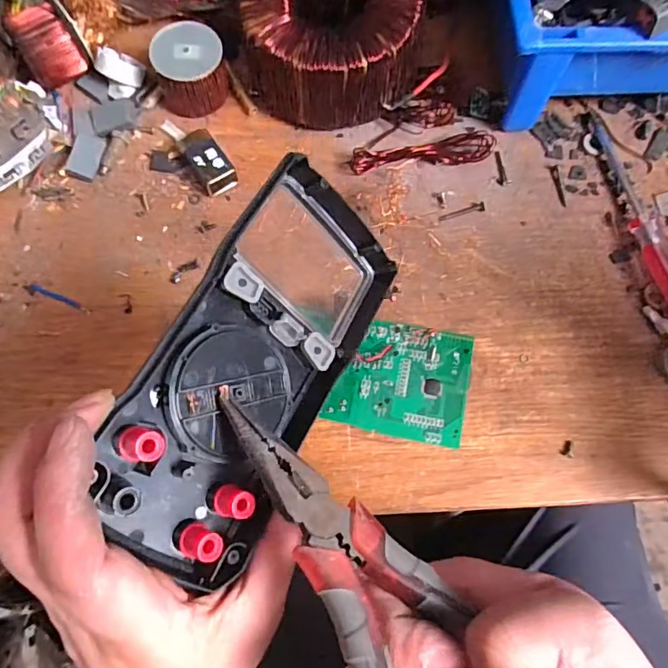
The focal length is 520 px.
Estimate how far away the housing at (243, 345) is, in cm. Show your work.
Edges: (333, 187), (140, 559)
Actual size ≈ 18.2 cm
Size in pixels = √((333 - 140)² + (559 - 187)²) = 419 px
Distance = focal length × actual size / size in pixels = 520 × 18.2 / 419 = 22.6 cm
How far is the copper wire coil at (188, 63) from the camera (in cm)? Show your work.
Edges: (188, 20), (188, 117)
Actual size ≈ 7.3 cm
Size in pixels = 117 - 20 = 97 px
Distance = focal length × actual size / size in pixels = 520 × 7.3 / 97 = 39.1 cm
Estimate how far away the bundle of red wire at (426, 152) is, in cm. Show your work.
Edges: (349, 166), (496, 143)
Actual size ≈ 11.1 cm
Size in pixels = √((496 - 349)² + (166 - 143)²) = 149 px
Distance = focal length × actual size / size in pixels = 520 × 11.1 / 149 = 38.7 cm
